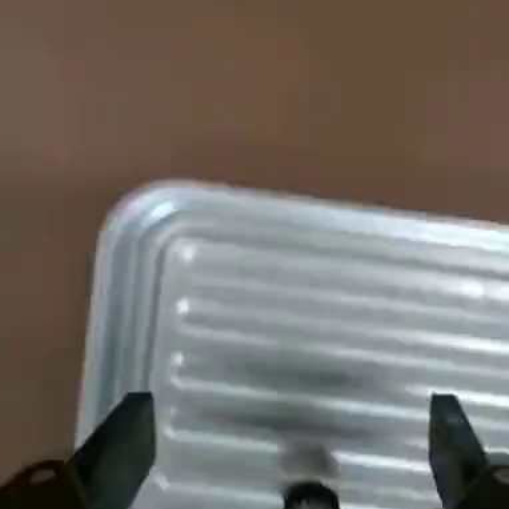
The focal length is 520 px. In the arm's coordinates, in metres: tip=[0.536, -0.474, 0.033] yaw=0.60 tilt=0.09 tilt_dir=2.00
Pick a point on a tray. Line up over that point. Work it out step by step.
Tray: pixel (291, 329)
Where the gripper would land: (300, 369)
Gap right in the picture ≈ -0.003 m
Gap up in the picture ≈ 0.014 m
Picture right, in the arm's axes = (cos(yaw), sin(yaw)) = (cos(0.60), sin(0.60)) = (0.825, 0.565)
Picture up, in the arm's axes = (-sin(yaw), cos(yaw)) = (-0.565, 0.825)
Move = gap right · picture right + gap up · picture up = -0.003 · (0.825, 0.565) + 0.014 · (-0.565, 0.825) = (-0.010, 0.010) m
Goal = tip + move = (0.536, -0.474) + (-0.010, 0.010) = (0.526, -0.464) m
Distance to move = √((-0.010)² + 0.010²) = 0.014 m
Already lined up (within 0.02 m)? 0.014 < 0.02, so yes
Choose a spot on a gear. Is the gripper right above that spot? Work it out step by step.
Gear: pixel (312, 507)
Where the gripper would land: (300, 369)
Gap right in the picture ≈ 0.005 m
Gap up in the picture ≈ -0.048 m
Picture right, in the arm's axes = (cos(yaw), sin(yaw)) = (cos(0.60), sin(0.60)) = (0.825, 0.565)
Picture up, in the arm's axes = (-sin(yaw), cos(yaw)) = (-0.565, 0.825)
Move = gap right · picture right + gap up · picture up = 0.005 · (0.825, 0.565) + (-0.048) · (-0.565, 0.825) = (0.031, -0.037) m
Goal = tip + move = (0.536, -0.474) + (0.031, -0.037) = (0.567, -0.511) m
Distance to move = √(0.031² + (-0.037)²) = 0.048 m
Lined up (within 0.02 m)? 0.048 ≥ 0.02, so no
